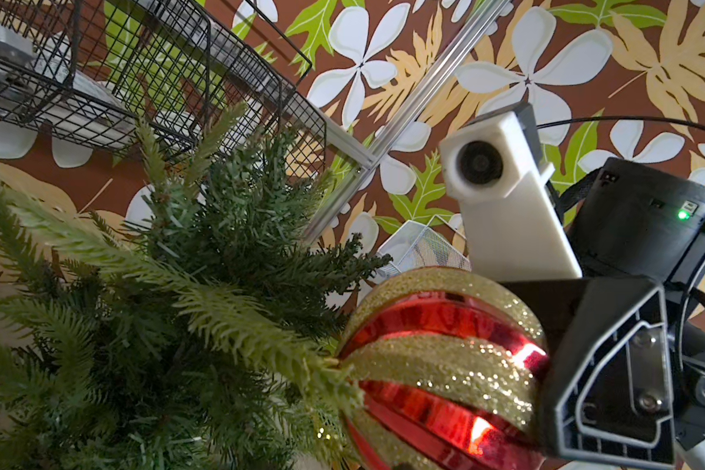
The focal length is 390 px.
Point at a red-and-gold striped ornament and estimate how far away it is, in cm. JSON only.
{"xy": [444, 350], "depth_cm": 11.2}
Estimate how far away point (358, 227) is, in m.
0.934
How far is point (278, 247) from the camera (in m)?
0.241
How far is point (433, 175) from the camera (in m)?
0.855
